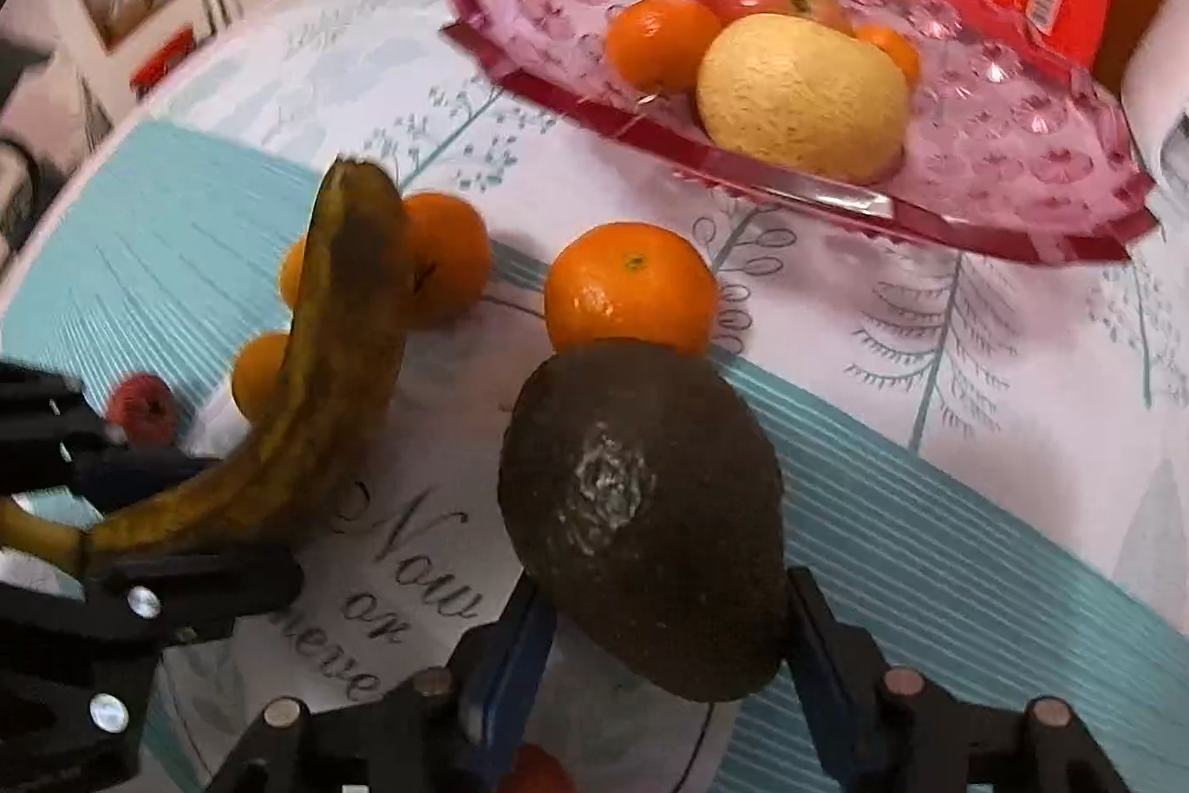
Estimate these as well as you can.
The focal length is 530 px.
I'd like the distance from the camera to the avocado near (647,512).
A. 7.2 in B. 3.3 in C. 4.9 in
B.
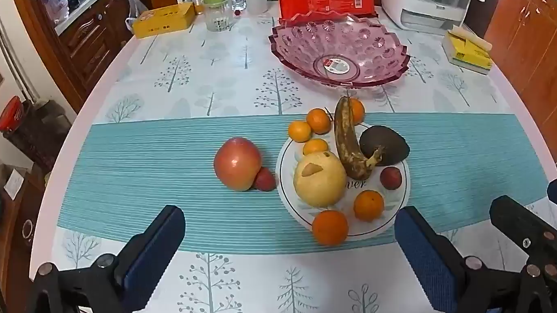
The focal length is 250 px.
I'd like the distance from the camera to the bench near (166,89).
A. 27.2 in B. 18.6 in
B.
